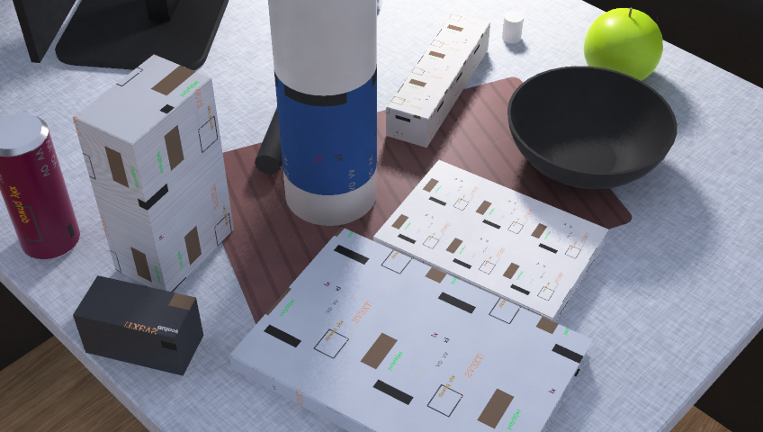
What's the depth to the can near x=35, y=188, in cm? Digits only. 84.1
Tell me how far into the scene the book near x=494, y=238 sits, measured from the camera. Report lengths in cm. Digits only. 90.2
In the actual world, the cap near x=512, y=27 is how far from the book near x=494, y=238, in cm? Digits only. 32.4
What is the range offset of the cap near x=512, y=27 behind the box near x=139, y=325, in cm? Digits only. 33.4
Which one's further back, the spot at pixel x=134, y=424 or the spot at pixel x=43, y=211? spot at pixel x=134, y=424
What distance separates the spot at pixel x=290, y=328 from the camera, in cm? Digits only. 82.7
